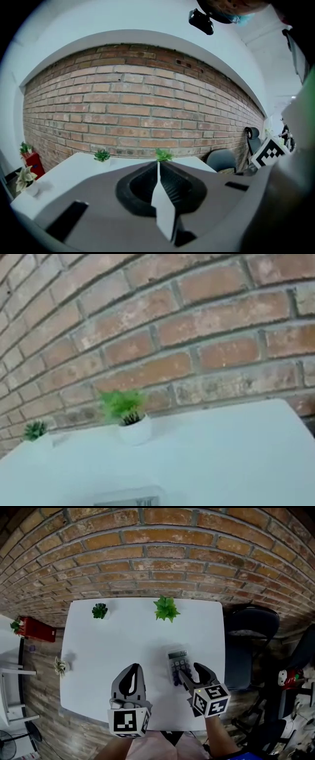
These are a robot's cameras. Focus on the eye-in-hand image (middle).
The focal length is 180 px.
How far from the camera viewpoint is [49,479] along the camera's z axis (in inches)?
10.35

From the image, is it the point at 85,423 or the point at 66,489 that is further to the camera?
the point at 85,423

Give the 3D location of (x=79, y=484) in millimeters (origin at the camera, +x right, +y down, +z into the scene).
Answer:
(-122, 164, 234)

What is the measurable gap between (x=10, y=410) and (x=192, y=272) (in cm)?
70.4

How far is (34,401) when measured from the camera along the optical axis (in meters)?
0.479

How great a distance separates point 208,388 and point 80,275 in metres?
0.334

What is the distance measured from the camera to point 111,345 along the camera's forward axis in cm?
36.8

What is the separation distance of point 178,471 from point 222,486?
6.2 centimetres

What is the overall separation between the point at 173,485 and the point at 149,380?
0.714 feet

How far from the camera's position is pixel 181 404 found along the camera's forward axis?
368 mm

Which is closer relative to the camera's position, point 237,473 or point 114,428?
point 237,473

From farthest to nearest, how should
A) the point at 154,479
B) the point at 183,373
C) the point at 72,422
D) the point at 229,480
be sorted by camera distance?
the point at 72,422, the point at 183,373, the point at 154,479, the point at 229,480

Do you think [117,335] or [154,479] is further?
[117,335]

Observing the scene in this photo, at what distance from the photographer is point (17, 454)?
42.0cm

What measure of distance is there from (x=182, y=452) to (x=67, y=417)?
35.9 centimetres

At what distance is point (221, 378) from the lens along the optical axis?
1.102 ft

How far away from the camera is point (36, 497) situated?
0.706 feet

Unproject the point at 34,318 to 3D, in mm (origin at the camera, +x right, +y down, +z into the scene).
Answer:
(-295, -172, 391)

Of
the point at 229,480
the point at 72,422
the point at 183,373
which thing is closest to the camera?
the point at 229,480

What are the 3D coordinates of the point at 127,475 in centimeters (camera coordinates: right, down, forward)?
(-4.0, 13.8, 23.3)

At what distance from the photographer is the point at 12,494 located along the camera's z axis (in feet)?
0.753

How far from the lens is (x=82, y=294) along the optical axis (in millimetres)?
349

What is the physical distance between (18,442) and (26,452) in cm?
26.2
